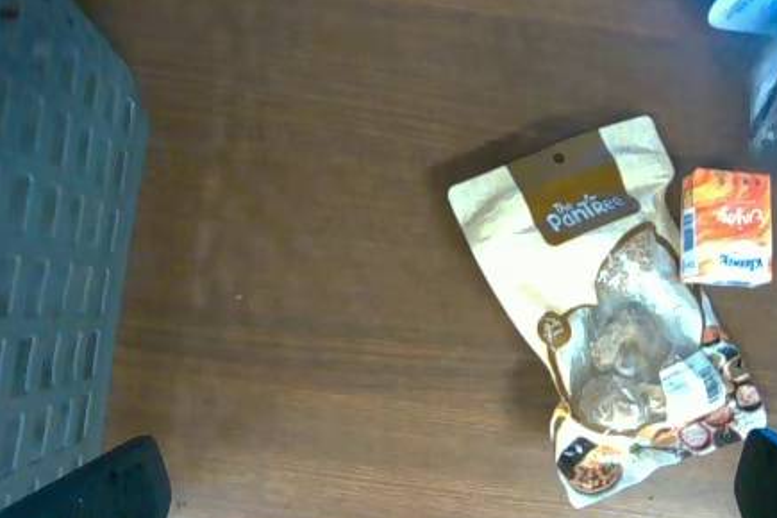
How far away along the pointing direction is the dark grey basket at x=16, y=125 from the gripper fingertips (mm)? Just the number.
184
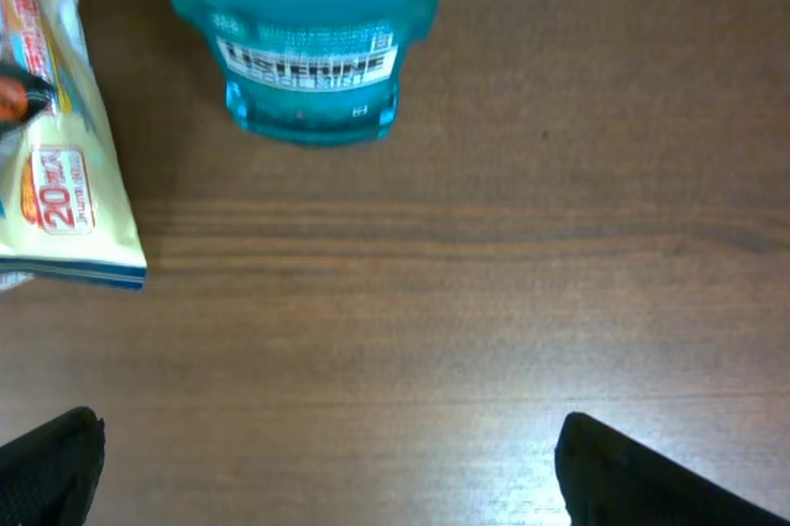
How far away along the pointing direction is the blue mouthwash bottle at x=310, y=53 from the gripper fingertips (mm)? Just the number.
77
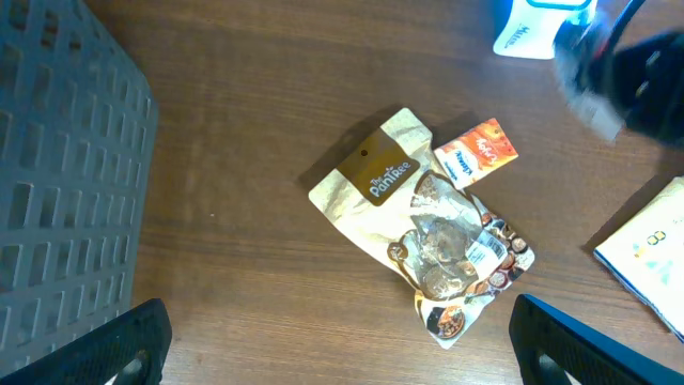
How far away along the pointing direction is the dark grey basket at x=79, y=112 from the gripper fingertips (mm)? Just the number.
184
